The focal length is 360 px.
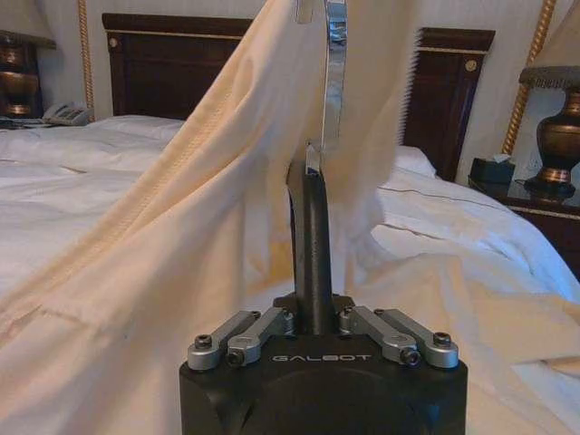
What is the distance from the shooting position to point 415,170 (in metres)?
1.299

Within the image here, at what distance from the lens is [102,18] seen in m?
1.911

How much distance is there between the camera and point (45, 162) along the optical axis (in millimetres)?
1024

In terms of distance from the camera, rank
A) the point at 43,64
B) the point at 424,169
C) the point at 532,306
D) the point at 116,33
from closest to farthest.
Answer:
the point at 532,306 < the point at 424,169 < the point at 116,33 < the point at 43,64

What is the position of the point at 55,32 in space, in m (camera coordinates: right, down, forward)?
(-1.399, -1.124, 2.094)

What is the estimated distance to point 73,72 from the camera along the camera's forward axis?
7.022ft

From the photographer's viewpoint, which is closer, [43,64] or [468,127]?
[468,127]

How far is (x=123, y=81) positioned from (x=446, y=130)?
5.738 ft

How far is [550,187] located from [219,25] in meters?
1.675

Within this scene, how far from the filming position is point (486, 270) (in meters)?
0.609

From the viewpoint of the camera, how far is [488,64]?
1.590m

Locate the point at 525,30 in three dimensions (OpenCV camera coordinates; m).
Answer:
(0.997, -0.822, 1.521)

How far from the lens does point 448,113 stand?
1654mm

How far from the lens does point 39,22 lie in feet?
6.302

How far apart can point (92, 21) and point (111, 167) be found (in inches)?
62.46

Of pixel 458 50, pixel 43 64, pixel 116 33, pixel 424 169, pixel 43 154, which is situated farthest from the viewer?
pixel 43 64

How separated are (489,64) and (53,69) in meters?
2.429

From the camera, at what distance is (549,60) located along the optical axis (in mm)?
1300

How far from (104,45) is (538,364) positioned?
7.998 feet

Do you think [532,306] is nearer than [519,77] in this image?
Yes

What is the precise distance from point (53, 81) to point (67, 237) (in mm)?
2209

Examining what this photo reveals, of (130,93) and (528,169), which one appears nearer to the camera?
(528,169)

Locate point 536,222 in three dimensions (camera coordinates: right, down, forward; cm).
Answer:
(88.1, 0.1, 128.3)
